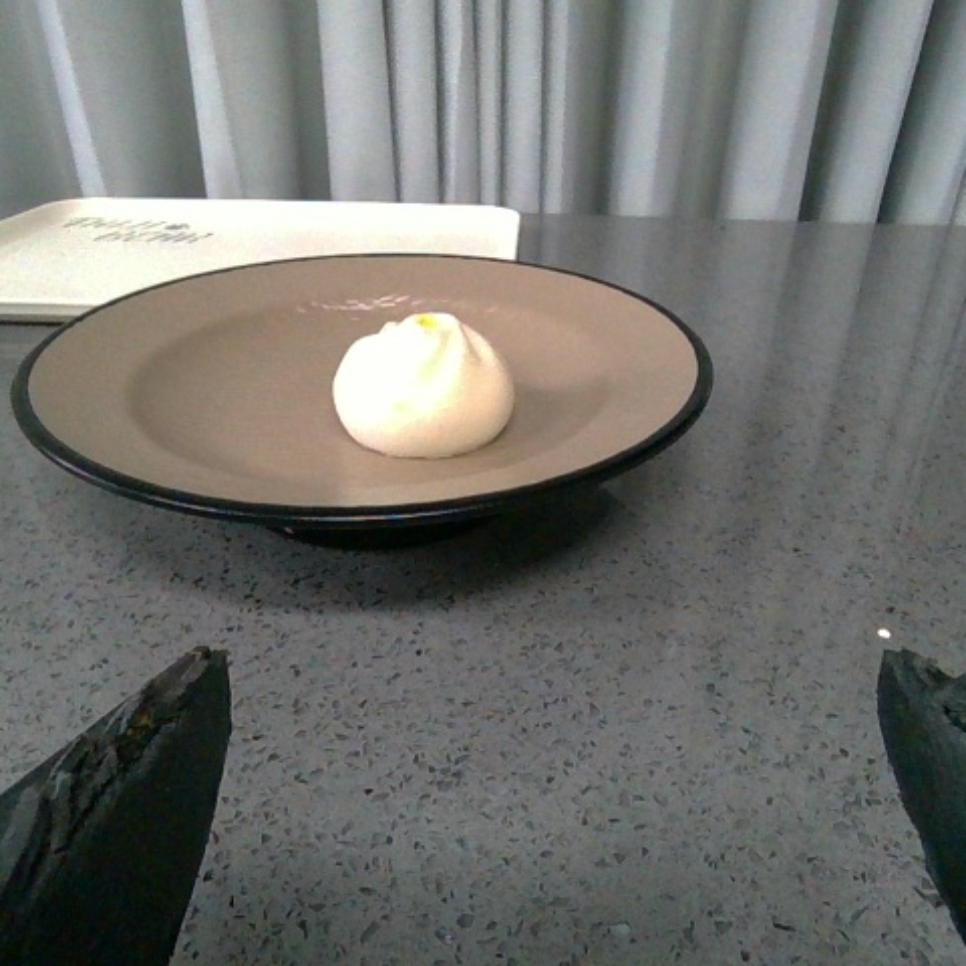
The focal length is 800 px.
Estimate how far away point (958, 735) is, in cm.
8.4
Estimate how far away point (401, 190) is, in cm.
68.8
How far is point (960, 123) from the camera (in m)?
0.620
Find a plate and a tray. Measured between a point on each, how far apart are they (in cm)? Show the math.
Plate: at (186, 395), depth ≈ 28.0 cm
Tray: at (27, 270), depth ≈ 51.1 cm
Gap in the image plane ≈ 21.4 cm
Depth gap = 51.1 − 28.0 = 23.1 cm
Total distance = √(gap in the image plane² + depth gap²) = √(21.4² + 23.1²) = 31.5 cm
